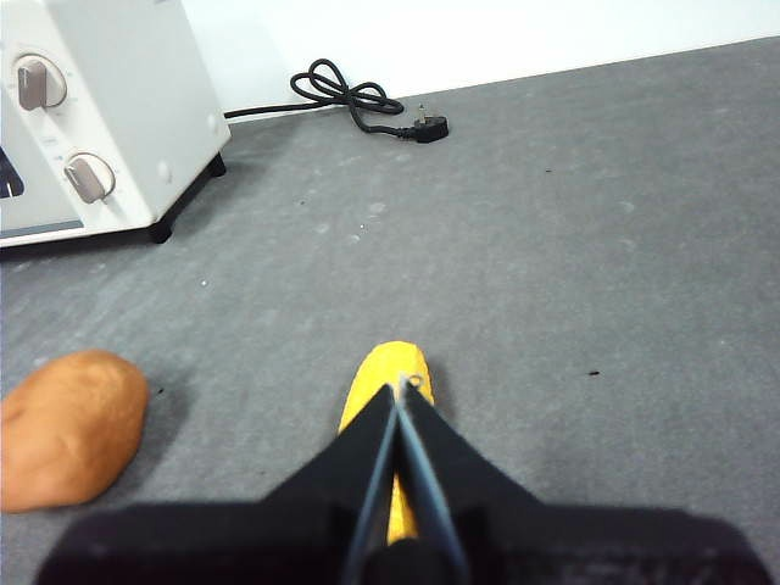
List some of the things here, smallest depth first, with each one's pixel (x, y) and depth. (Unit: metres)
brown sweet potato: [71, 427], 0.250 m
white toaster oven: [110, 110], 0.424 m
black power cord: [371, 96], 0.707 m

